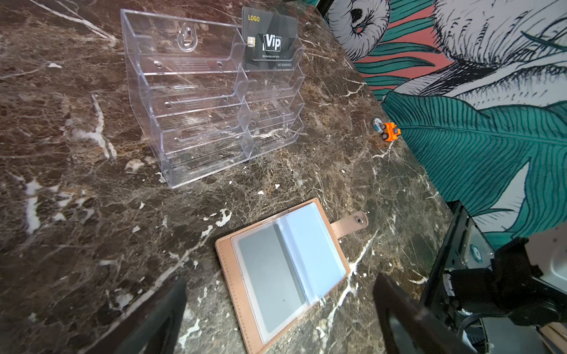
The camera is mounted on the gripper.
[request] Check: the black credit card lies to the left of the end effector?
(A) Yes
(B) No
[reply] (A)
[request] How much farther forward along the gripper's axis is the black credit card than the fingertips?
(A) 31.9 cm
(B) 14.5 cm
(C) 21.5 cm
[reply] (C)
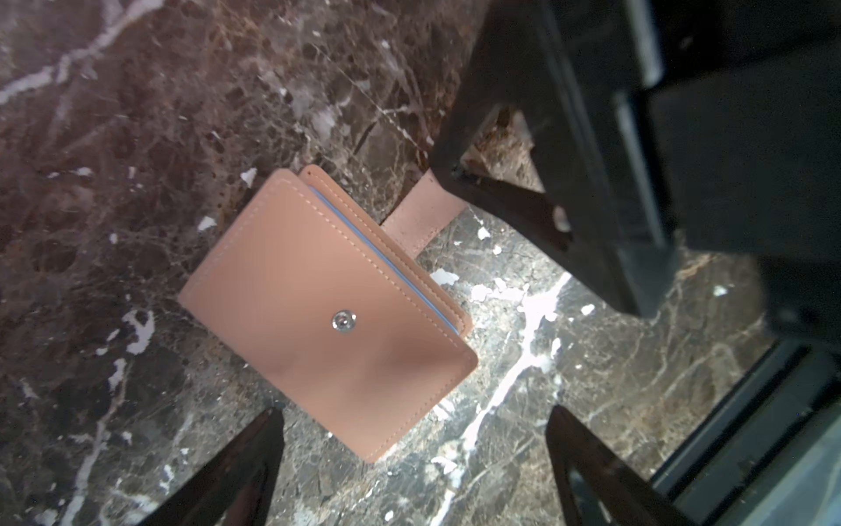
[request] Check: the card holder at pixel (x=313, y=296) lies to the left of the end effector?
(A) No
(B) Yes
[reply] (B)
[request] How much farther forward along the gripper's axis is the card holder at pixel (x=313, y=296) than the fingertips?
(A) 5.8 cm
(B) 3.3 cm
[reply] (B)
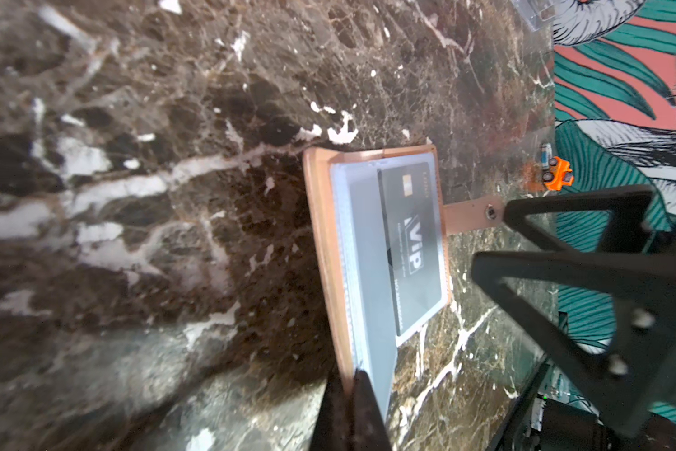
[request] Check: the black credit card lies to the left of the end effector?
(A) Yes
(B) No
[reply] (B)
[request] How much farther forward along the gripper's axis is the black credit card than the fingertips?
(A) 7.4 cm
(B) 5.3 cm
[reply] (A)
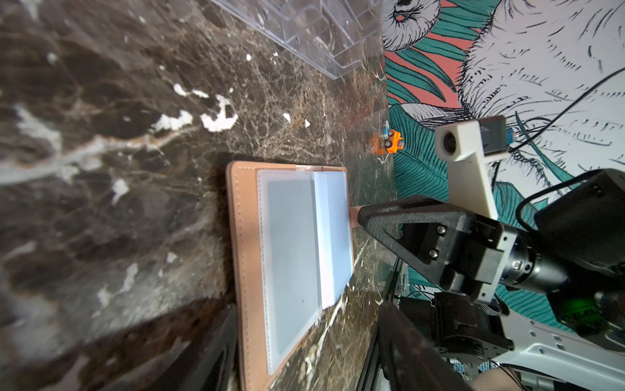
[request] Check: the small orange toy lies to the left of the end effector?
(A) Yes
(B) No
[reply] (B)
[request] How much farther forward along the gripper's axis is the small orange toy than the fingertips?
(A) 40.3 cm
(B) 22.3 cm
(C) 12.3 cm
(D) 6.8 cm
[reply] (A)
